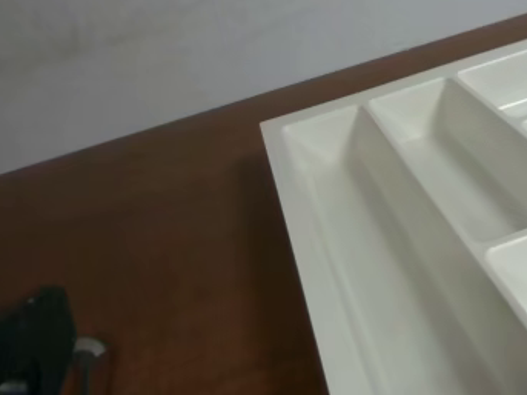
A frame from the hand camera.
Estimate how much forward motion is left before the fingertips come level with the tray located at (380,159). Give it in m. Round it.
0.28 meters
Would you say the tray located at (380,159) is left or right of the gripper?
right
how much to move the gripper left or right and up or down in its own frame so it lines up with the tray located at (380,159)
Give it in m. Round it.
right: 0.05 meters, down: 0.13 meters
